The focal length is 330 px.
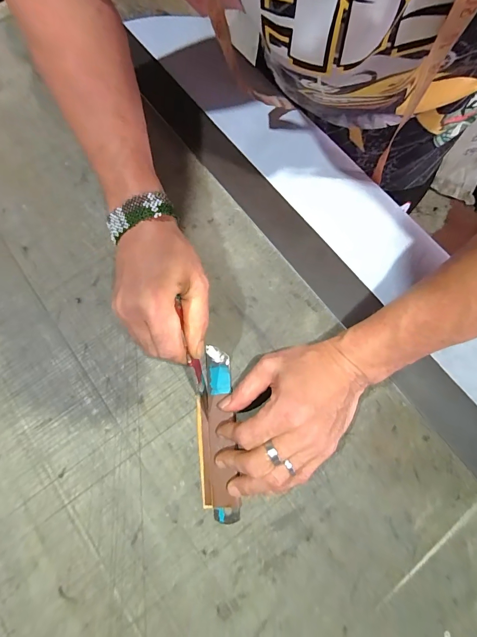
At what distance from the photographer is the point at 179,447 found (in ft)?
1.034

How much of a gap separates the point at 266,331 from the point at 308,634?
0.853ft

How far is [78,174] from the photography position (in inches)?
15.60

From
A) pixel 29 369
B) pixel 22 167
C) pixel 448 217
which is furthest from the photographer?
pixel 448 217

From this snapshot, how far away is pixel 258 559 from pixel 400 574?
0.123 m

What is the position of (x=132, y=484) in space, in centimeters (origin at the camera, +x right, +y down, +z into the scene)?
(-9.9, 15.5, 30.7)

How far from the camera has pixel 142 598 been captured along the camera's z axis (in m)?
0.282

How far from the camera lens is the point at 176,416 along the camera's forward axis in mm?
323

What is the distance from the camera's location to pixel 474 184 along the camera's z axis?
1.256m

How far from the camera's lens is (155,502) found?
30.2 cm

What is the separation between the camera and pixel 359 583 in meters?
0.282

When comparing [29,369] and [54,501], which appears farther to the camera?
[29,369]

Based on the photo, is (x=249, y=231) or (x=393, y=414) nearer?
(x=393, y=414)

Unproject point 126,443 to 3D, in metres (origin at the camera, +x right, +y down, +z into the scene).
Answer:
(-0.108, 0.120, 0.316)

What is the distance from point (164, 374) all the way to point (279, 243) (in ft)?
0.621

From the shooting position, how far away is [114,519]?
30.0cm

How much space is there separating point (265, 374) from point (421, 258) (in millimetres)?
215

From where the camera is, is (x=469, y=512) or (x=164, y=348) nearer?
(x=164, y=348)

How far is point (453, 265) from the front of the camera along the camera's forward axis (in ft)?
0.801

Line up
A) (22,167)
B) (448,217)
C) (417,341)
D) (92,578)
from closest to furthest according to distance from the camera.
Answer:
(417,341), (92,578), (22,167), (448,217)

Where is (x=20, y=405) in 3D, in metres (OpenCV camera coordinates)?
(-0.218, 0.086, 0.327)

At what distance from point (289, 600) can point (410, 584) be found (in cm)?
10.5

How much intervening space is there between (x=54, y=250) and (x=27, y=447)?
209 millimetres
